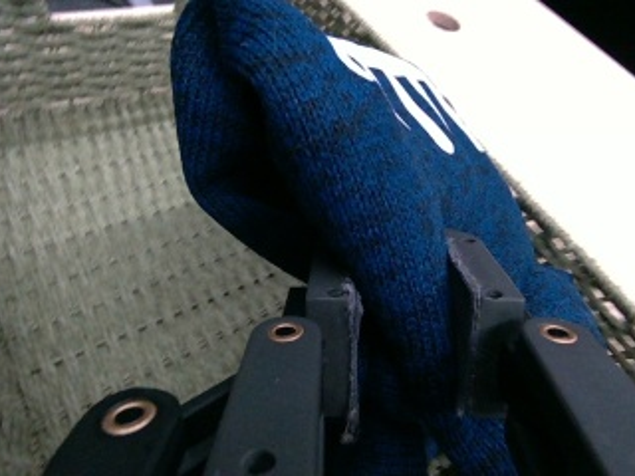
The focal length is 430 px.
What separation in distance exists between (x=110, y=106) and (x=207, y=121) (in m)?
0.302

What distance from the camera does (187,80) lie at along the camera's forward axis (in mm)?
93

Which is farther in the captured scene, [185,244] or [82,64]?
[82,64]

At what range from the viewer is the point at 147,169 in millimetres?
326

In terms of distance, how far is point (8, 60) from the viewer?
298 mm

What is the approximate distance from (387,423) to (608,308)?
169 millimetres

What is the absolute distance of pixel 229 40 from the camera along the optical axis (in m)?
0.086

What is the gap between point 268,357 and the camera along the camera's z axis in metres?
0.066

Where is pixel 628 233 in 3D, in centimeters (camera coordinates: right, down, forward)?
(31.3, -0.5, 40.4)

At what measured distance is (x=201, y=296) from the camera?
280 mm

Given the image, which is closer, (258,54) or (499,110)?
(258,54)

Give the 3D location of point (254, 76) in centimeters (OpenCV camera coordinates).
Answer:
(-1.2, -3.1, 8.5)

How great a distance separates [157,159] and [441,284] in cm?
29.3

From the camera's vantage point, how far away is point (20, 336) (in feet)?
0.812

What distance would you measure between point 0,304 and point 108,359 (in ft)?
0.223

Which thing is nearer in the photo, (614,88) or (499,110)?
(499,110)

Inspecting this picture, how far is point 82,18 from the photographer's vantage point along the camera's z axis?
29.9 cm

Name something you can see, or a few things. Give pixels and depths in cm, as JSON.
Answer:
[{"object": "blue knit", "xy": [403, 246], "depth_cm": 8.4}]
